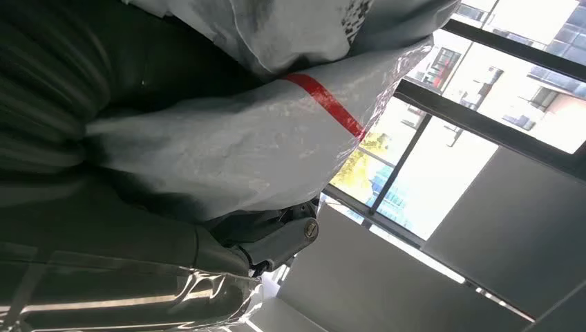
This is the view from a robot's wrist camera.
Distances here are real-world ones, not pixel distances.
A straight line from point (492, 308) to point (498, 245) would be 0.4 metres long.
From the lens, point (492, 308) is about 2.0 metres away.
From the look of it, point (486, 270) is 2.1 metres from the camera.
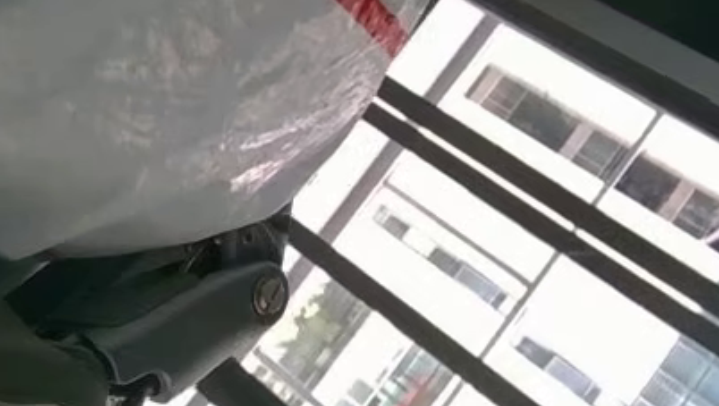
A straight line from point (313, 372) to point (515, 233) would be 0.7 metres long.
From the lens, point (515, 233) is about 2.4 metres away.
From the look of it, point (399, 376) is 2.3 metres from the camera.
